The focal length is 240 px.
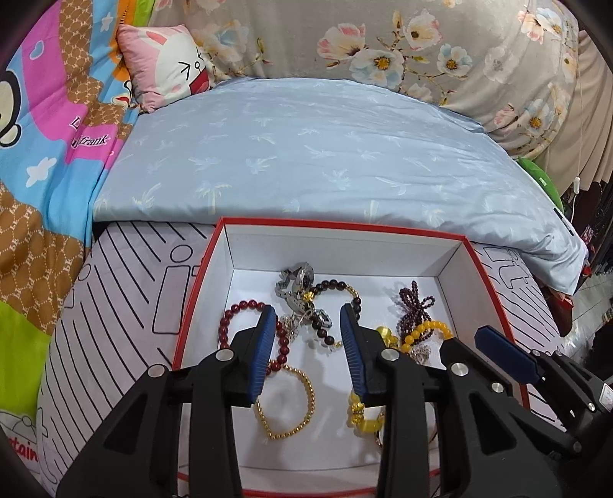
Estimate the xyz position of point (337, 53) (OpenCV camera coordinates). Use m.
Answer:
(0.119, -0.745, 0.667)

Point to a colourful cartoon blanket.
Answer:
[46, 134]

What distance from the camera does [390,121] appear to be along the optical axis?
542 millimetres

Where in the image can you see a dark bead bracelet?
[337,291]

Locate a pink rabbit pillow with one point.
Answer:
(165, 61)

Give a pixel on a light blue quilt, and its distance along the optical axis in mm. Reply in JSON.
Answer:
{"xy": [326, 153], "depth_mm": 333}

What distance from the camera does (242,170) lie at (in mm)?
279

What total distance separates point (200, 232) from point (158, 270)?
0.065 metres

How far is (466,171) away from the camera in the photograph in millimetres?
397

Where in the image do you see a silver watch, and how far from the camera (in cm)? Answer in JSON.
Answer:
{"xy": [297, 284], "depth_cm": 19.7}

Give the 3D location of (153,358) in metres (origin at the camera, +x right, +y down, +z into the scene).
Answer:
(-0.127, 0.091, 0.149)

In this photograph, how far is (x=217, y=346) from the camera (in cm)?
16.6

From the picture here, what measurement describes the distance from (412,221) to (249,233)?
179 mm

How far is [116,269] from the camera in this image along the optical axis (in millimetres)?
199

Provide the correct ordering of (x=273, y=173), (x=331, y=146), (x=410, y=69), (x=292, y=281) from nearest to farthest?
(x=292, y=281), (x=273, y=173), (x=331, y=146), (x=410, y=69)

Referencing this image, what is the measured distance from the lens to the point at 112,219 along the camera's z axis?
230 mm

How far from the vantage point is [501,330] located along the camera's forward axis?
0.131 meters

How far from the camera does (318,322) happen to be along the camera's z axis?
0.175 m

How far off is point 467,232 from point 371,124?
352 mm

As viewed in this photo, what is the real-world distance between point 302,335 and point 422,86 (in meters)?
1.062

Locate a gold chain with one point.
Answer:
(303, 398)

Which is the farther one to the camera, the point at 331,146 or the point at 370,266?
the point at 331,146

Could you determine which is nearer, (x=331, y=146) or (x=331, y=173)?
(x=331, y=173)
